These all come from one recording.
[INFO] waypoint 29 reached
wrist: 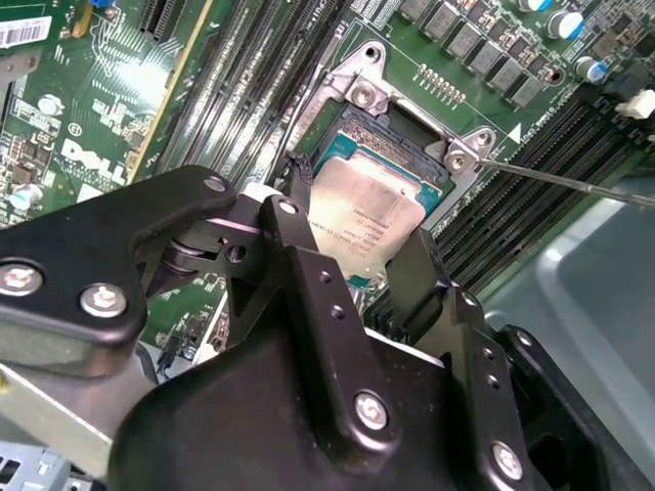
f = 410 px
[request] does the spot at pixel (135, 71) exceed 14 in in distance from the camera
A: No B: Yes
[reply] A
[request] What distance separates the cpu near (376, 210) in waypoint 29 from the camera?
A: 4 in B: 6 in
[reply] B
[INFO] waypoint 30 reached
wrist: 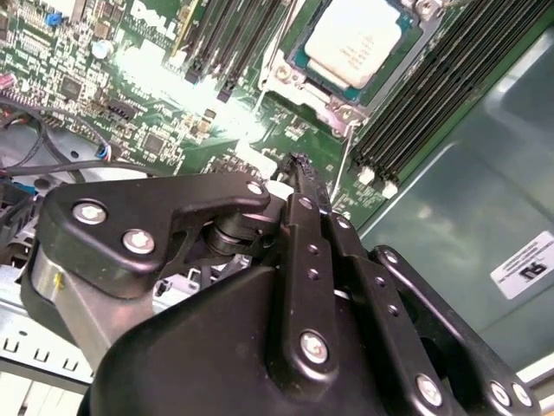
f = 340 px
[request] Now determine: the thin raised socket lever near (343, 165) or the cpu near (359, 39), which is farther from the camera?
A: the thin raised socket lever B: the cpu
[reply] A
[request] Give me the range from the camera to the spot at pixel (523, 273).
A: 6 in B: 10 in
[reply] A
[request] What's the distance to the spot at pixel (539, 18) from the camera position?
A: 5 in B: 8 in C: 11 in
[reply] B
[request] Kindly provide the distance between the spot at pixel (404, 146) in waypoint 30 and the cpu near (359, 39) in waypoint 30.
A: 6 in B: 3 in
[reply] B
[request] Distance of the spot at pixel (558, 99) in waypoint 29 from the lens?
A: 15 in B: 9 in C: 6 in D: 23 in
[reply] C
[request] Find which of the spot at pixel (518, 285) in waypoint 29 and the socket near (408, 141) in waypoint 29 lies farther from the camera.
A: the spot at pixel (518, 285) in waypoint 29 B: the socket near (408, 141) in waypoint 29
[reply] A
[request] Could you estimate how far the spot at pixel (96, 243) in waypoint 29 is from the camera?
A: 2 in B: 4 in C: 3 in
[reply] C
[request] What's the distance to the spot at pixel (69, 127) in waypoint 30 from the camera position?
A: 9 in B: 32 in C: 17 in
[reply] A
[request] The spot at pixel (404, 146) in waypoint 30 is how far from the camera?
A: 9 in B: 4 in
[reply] A
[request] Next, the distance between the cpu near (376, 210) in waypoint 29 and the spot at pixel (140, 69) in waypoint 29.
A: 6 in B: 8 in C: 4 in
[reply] C
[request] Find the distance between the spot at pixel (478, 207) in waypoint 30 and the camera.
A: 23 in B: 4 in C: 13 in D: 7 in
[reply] D
